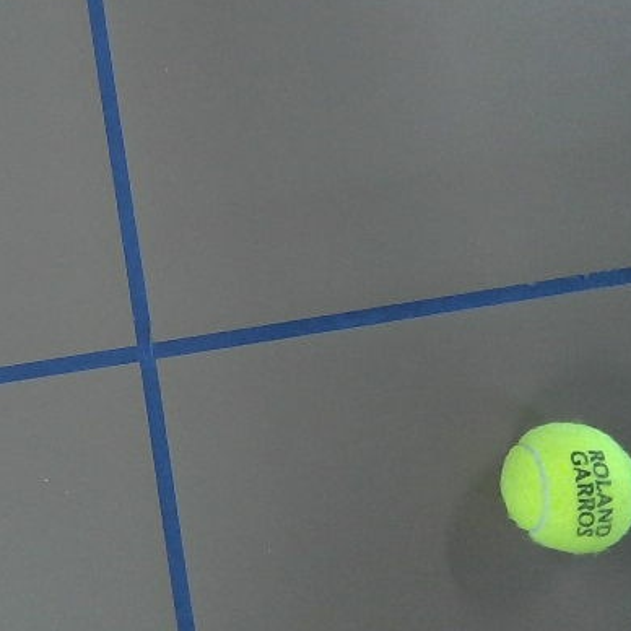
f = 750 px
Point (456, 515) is 0.0 inches above the work surface.
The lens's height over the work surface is 18.0 inches.
